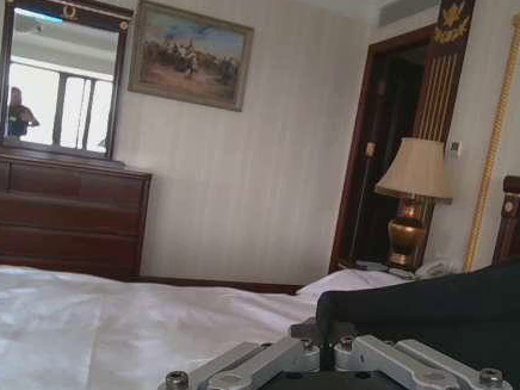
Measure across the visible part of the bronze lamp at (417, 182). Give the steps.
Real size ≈ 58.9 cm
Edge pixels: (389, 238), (438, 142)
Size in the image = √((438 − 389)² + (238 − 142)²) = 108 px
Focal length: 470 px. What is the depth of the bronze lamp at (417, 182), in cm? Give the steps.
Distance = focal length × real size / size in the image = 470 × 58.9 / 108 = 256.3 cm
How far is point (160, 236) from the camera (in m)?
3.414
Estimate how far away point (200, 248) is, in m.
3.537
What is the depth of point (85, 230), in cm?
277.7
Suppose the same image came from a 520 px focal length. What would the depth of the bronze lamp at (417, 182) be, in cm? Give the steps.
Distance = focal length × real size / size in the image = 520 × 58.9 / 108 = 283.6 cm
